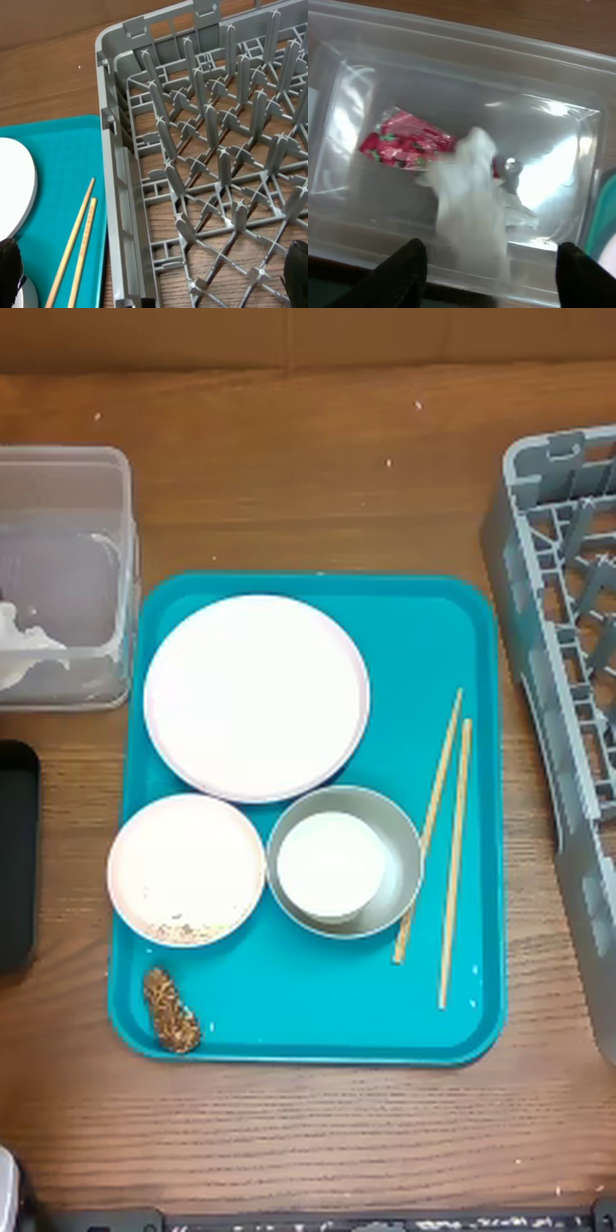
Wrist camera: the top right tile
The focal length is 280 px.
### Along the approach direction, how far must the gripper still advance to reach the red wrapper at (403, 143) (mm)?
161 mm.

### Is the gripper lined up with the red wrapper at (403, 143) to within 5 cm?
No.

